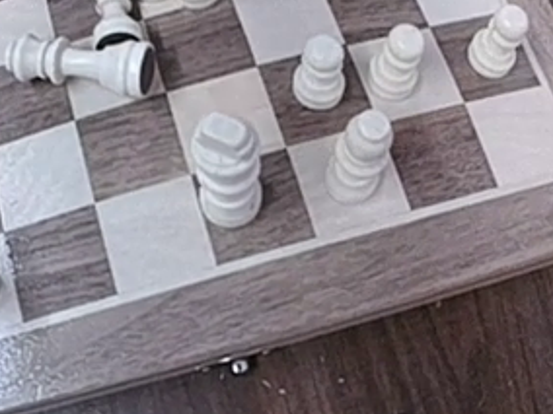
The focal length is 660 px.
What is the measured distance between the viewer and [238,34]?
21.6 centimetres

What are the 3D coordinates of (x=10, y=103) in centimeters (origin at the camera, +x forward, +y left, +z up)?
(20.7, 8.7, 3.6)

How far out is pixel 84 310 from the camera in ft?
0.617

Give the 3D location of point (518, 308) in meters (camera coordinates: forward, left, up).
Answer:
(0.217, -0.084, -0.033)

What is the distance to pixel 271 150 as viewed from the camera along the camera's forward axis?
20.4 centimetres

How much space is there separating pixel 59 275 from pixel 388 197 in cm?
10.2

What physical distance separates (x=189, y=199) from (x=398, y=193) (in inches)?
2.49

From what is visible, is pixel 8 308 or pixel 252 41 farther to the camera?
pixel 252 41

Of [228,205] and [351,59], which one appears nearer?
[228,205]

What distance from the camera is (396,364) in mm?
210

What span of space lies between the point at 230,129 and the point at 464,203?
0.089 meters

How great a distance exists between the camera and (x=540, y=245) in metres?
0.198

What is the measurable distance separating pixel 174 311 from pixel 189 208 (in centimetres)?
3.1

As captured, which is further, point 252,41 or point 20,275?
point 252,41

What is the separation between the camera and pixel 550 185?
20.4 centimetres

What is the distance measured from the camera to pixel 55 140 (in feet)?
0.666

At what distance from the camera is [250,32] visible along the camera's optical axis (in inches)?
8.50

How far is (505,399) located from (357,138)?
10.8 cm

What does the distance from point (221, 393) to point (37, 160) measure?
0.096 meters

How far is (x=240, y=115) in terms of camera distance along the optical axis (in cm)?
20.7

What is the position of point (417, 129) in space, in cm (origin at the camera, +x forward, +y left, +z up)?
(20.8, -4.5, 2.5)
